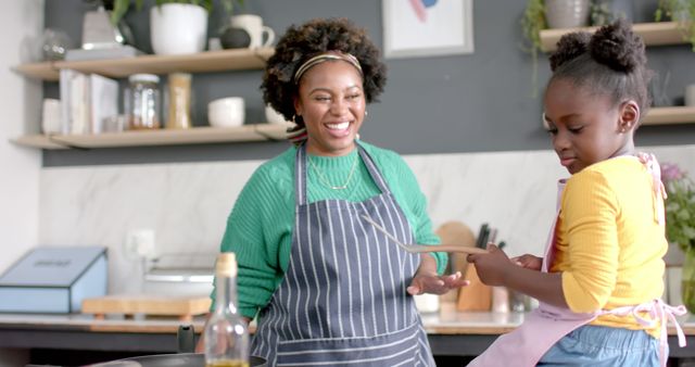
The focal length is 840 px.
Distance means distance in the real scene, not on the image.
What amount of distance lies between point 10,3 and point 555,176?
7.99 feet

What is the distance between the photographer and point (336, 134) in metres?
1.86

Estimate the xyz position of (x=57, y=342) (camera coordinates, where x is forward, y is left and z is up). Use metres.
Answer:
(2.97, 1.03, -0.57)

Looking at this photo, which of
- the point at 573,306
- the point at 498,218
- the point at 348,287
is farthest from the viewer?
the point at 498,218

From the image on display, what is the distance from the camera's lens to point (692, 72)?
318cm

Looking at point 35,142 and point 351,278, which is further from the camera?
point 35,142

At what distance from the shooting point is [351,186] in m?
1.91

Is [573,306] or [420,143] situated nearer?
[573,306]

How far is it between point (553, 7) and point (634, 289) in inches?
79.2

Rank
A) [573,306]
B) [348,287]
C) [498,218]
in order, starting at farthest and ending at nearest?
[498,218] → [348,287] → [573,306]

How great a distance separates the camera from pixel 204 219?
3613 millimetres

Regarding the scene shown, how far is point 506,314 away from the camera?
300 centimetres

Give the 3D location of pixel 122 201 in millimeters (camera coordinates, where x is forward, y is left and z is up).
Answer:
(3725, 1004, -80)

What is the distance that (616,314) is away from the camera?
129 centimetres

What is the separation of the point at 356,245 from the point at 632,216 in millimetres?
710

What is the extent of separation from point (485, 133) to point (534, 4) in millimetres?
531

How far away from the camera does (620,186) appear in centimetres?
125

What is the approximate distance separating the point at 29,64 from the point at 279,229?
223 cm

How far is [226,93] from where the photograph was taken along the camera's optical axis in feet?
11.8

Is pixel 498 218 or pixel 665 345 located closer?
pixel 665 345

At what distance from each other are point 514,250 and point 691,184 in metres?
0.70

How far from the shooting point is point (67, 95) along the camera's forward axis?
3.54 m

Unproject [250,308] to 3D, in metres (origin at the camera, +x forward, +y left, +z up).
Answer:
(1.85, 0.21, -0.28)
